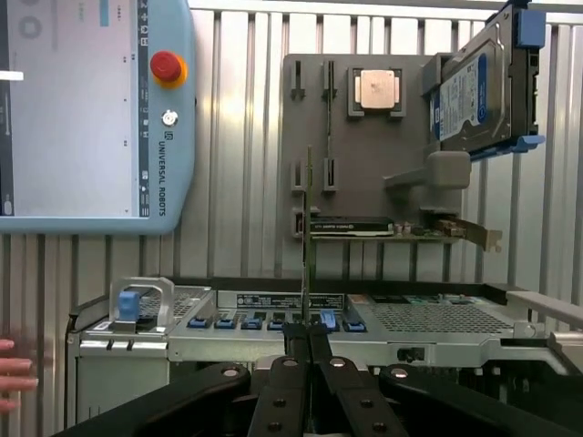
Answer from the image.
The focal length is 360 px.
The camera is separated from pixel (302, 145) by 41.1 cm.
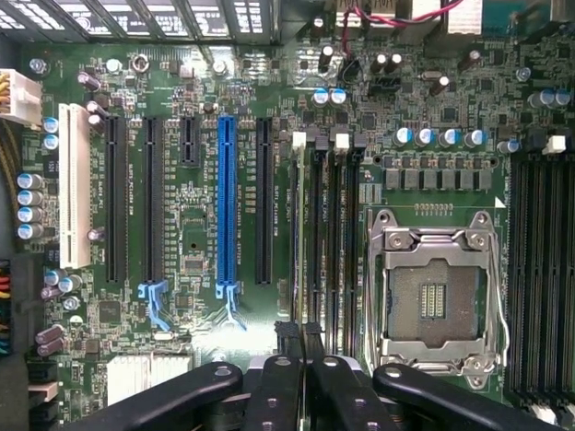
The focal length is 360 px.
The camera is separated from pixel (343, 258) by 20.4 cm.
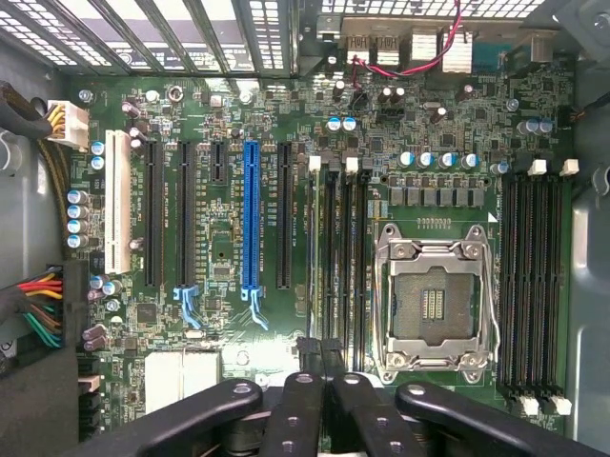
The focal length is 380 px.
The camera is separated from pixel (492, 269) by 24.2 cm.
